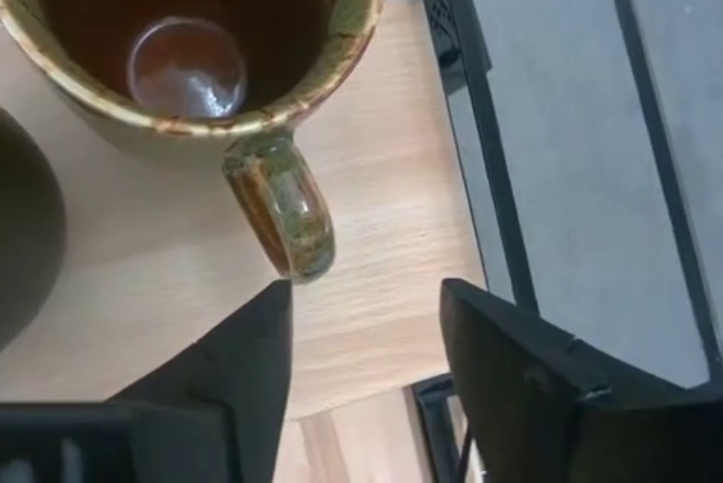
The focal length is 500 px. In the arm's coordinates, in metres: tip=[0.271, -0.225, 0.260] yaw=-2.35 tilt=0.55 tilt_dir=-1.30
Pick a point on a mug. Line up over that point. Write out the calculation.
Mug: pixel (198, 34)
Going straight down, the gripper lands at: (319, 288)
Offset right in the picture ≈ -0.033 m
Offset up in the picture ≈ 0.115 m
Picture right, in the arm's axes = (cos(yaw), sin(yaw)) = (cos(-2.35), sin(-2.35)) = (-0.703, -0.711)
Picture up, in the arm's axes = (-sin(yaw), cos(yaw)) = (0.711, -0.703)
Move = offset right × picture right + offset up × picture up = -0.033 × (-0.703, -0.711) + 0.115 × (0.711, -0.703) = (0.105, -0.057) m
Target = tip + move = (0.271, -0.225) + (0.105, -0.057) = (0.376, -0.282) m
Distance to move = √(0.105² + (-0.057)²) = 0.119 m
Lined up to begin with (within 0.02 m)? 0.119 ≥ 0.02, so no
